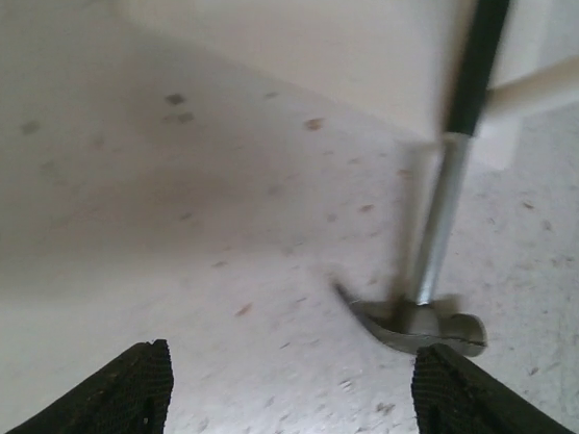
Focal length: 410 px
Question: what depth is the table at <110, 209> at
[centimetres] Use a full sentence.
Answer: The table at <110, 209> has a depth from the camera of 14.2 cm.

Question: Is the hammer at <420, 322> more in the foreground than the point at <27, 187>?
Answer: No.

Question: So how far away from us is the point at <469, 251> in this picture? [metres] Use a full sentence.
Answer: Relative to the camera, the point at <469, 251> sits at a depth of 0.180 m.

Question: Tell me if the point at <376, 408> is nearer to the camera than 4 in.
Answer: No.

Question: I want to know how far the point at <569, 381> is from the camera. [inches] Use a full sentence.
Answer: From the lens, the point at <569, 381> is about 7.6 in away.

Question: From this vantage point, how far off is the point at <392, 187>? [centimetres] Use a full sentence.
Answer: The point at <392, 187> lies at roughly 17.0 cm from the camera.

